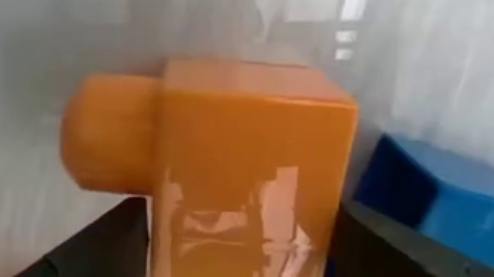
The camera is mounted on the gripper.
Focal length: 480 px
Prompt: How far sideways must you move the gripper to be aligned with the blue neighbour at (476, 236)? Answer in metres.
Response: From here, 0.051 metres to the right.

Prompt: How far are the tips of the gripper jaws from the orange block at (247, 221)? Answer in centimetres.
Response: About 1.5 centimetres.

